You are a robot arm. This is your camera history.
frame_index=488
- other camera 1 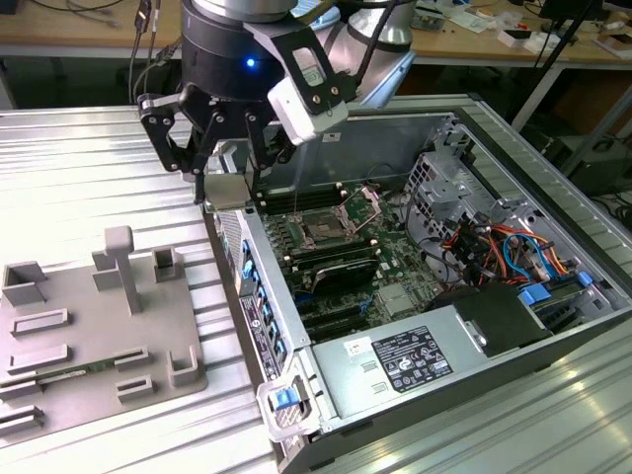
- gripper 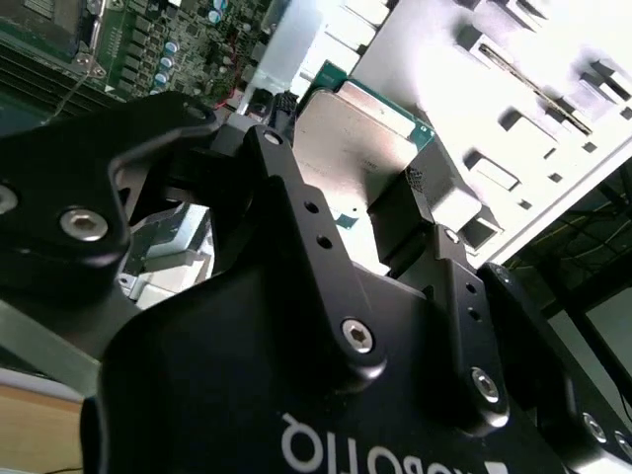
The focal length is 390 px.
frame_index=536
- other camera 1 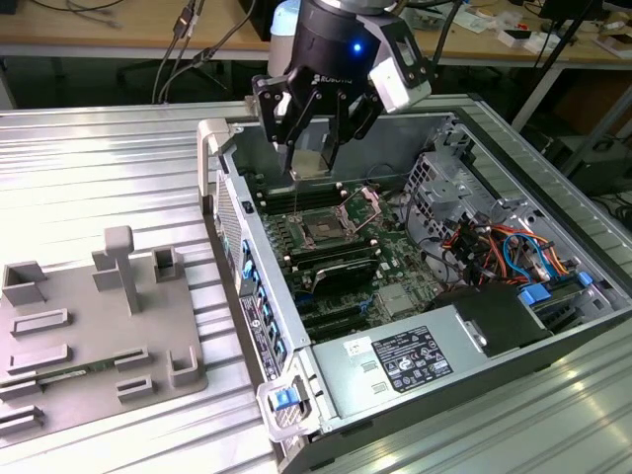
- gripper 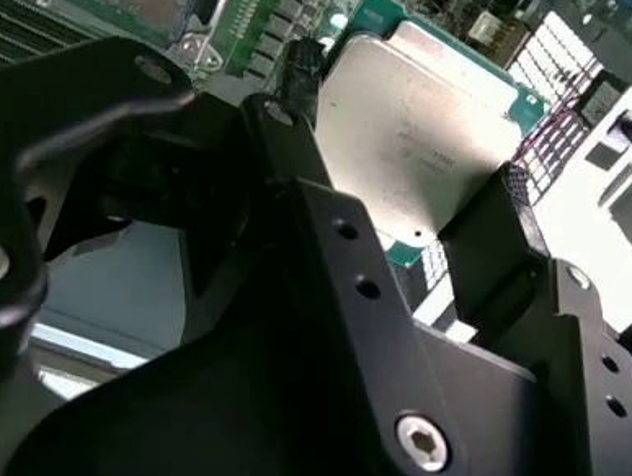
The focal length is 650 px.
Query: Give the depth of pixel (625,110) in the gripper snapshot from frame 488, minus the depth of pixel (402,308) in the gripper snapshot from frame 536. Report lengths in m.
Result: 0.281 metres.
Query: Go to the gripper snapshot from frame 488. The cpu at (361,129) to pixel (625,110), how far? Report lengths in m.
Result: 0.359 metres.
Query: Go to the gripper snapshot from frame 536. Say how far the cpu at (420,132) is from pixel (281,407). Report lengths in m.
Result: 0.092 metres.
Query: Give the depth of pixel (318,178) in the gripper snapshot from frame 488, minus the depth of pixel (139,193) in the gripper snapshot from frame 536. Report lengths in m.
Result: 0.045 metres.
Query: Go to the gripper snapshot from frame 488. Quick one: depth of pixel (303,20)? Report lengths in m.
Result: 0.156 metres.
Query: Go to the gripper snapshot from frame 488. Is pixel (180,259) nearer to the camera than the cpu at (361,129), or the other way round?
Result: The cpu at (361,129).
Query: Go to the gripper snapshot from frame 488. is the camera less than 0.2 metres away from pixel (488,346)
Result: Yes.
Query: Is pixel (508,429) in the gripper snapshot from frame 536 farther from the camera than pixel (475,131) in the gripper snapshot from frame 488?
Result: No.
